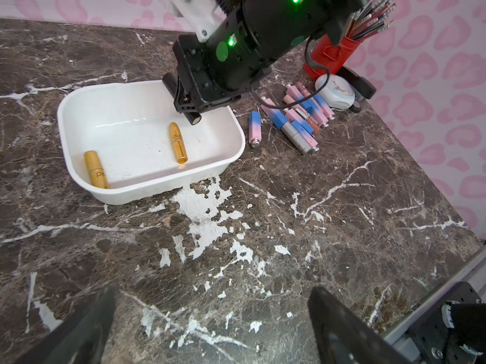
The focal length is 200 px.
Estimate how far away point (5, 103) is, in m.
0.315
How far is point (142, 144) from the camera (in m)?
0.343
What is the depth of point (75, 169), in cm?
23.5
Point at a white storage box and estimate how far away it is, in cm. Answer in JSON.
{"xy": [114, 119], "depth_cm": 33.9}
